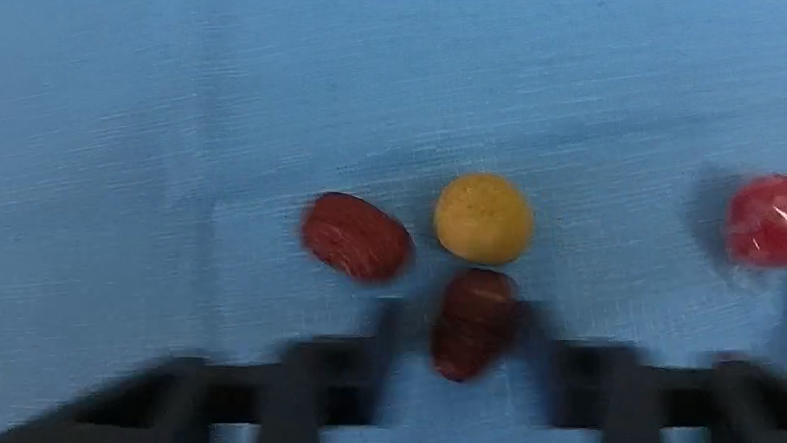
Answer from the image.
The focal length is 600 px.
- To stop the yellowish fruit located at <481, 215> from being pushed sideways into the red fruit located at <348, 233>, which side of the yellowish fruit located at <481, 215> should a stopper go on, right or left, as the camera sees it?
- left
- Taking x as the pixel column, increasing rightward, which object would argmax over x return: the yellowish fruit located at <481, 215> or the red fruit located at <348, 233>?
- the yellowish fruit
